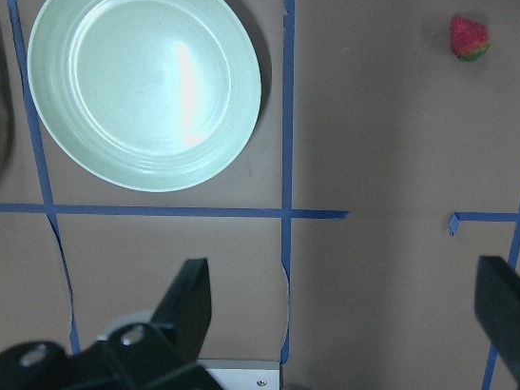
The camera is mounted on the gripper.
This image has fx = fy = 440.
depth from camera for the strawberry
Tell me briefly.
From the viewpoint of this photo, the strawberry is 36.7 centimetres away.
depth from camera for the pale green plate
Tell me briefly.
From the viewpoint of this photo, the pale green plate is 39.7 centimetres away.
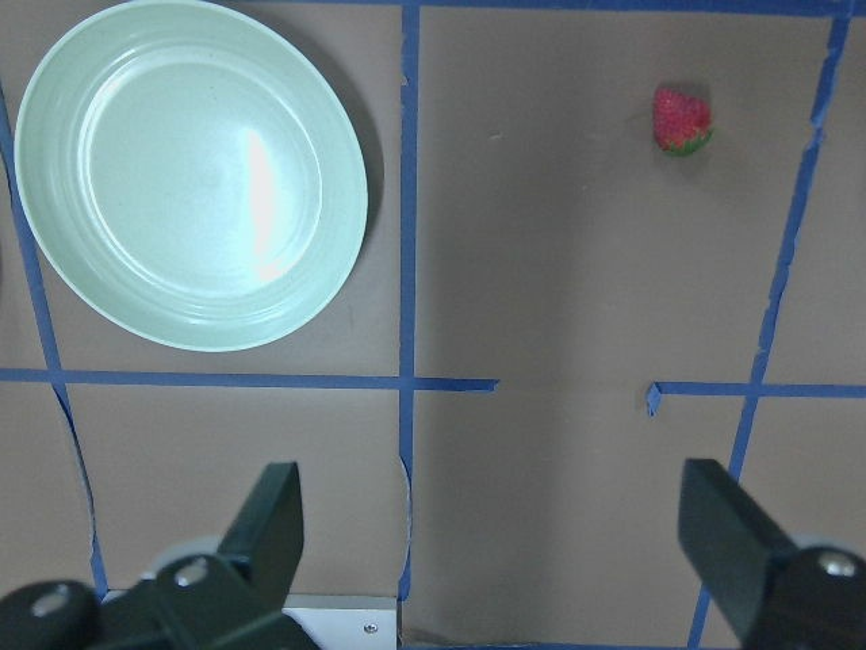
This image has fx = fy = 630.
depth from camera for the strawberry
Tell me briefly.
From the viewpoint of this photo, the strawberry is 34.6 centimetres away.
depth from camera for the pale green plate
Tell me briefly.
From the viewpoint of this photo, the pale green plate is 37.3 centimetres away.
